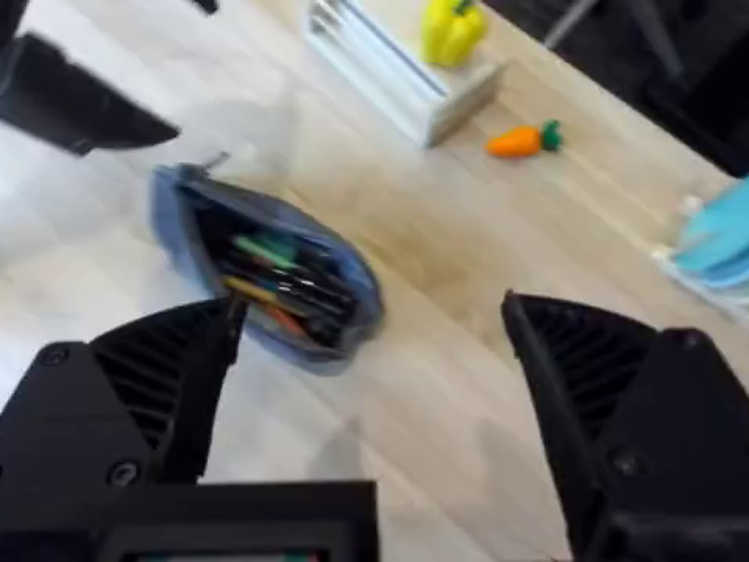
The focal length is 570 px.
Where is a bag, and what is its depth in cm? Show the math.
Position in the image: (350, 281)
Opposite edges: (153, 175), (365, 339)
Span in the image = sqrt((365 - 153)^2 + (339 - 175)^2) = 268 px
Physical span: about 23.1 cm
Depth = focal length * physical span / span in the image = 570 * 23.1 / 268 = 49.1 cm
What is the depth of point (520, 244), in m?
0.557
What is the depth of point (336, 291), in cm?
50.0
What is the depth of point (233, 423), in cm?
49.2
